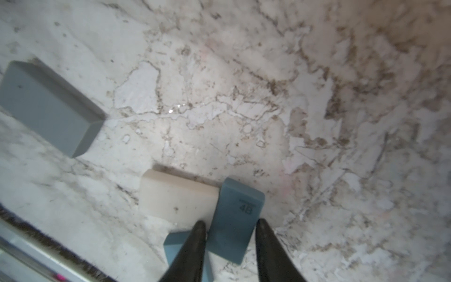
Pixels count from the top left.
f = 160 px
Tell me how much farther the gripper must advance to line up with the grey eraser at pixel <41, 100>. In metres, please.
0.016 metres.
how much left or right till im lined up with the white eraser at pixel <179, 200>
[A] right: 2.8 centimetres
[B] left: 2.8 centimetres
[B]
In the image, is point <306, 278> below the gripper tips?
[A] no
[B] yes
[B]
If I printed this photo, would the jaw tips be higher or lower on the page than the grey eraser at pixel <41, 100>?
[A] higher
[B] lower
[B]
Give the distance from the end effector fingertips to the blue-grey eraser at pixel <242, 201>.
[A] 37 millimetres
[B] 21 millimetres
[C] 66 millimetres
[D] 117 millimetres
[B]
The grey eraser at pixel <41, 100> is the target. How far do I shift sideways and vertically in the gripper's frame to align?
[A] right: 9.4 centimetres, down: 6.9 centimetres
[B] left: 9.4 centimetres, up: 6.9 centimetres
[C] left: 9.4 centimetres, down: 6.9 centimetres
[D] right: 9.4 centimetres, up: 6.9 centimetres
[B]
